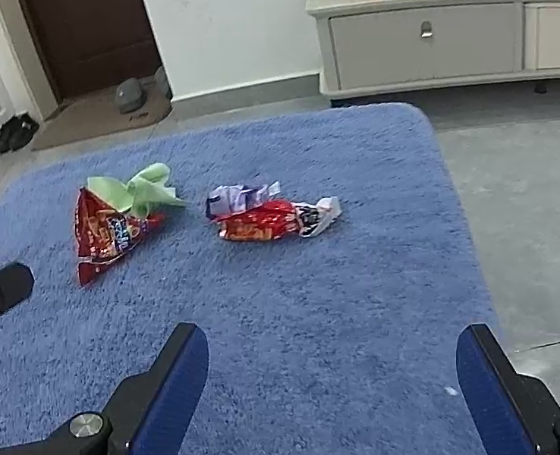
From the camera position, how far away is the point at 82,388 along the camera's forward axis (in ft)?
1.008

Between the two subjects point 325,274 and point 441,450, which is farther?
point 325,274

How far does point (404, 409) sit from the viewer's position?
0.797ft

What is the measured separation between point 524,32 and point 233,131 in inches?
43.02

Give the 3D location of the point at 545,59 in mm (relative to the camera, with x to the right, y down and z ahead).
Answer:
(811, -522, 1209)

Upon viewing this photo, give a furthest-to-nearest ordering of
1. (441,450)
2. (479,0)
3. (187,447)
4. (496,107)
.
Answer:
(496,107)
(479,0)
(187,447)
(441,450)

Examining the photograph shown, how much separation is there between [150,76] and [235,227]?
2.107m

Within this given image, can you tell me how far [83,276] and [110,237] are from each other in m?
0.042

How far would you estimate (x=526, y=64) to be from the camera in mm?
1229

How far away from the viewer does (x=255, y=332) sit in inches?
12.40

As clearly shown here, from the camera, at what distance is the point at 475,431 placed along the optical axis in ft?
0.723

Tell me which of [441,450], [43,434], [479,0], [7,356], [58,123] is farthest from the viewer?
[58,123]

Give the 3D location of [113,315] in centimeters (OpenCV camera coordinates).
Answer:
(-13.6, 7.1, 35.7)

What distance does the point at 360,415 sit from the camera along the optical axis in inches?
9.75

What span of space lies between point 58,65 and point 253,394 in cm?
252.9

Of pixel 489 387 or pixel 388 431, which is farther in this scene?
pixel 388 431

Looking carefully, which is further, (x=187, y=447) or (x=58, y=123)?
(x=58, y=123)

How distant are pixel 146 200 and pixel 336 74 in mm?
1029

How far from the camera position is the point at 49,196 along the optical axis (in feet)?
1.783

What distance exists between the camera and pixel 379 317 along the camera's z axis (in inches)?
11.73

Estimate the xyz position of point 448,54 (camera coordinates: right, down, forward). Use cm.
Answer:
(48.3, -50.8, 123.4)

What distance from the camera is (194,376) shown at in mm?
111

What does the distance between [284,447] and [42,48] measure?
2.606 m
